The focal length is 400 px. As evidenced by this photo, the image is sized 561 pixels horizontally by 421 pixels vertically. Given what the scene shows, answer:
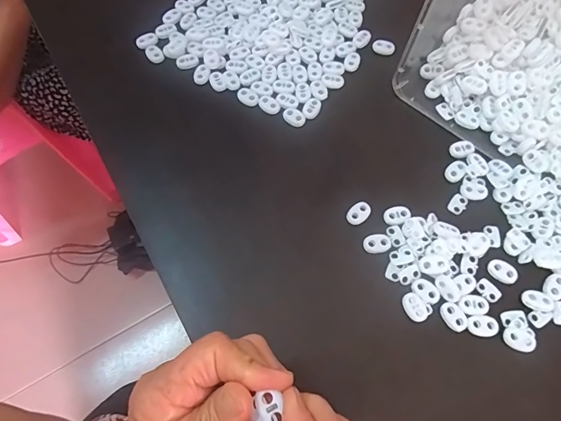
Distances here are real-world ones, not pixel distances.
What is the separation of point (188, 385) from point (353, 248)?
179mm

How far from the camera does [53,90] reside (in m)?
0.804

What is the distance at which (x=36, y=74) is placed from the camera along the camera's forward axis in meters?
0.811

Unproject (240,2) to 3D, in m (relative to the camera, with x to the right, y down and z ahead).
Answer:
(-0.044, -0.227, 0.442)

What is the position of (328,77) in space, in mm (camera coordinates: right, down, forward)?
(48, -133, 403)

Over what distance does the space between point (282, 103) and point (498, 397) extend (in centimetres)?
30.0

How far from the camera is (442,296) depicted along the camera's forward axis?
1.028 ft

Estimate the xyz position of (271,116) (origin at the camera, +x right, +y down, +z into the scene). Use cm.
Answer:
(-0.8, -9.1, 38.8)

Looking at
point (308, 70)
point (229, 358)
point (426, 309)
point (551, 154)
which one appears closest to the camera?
point (229, 358)

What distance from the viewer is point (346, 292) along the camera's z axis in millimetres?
324

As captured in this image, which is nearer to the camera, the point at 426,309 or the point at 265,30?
the point at 426,309

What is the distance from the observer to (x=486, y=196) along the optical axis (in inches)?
13.83

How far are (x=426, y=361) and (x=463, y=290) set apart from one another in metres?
0.062

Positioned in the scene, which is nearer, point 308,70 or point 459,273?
point 459,273

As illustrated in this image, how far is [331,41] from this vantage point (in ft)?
1.364

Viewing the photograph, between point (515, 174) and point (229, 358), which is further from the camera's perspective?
point (515, 174)

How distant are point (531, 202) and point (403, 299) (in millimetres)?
143

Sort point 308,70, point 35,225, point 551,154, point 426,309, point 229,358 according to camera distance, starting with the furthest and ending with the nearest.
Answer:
point 35,225 → point 308,70 → point 551,154 → point 426,309 → point 229,358

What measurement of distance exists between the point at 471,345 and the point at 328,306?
10.9 cm

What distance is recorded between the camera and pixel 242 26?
42.2 cm

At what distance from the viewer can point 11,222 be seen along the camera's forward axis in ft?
3.545

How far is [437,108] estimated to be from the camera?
384 millimetres

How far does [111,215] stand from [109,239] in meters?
0.070
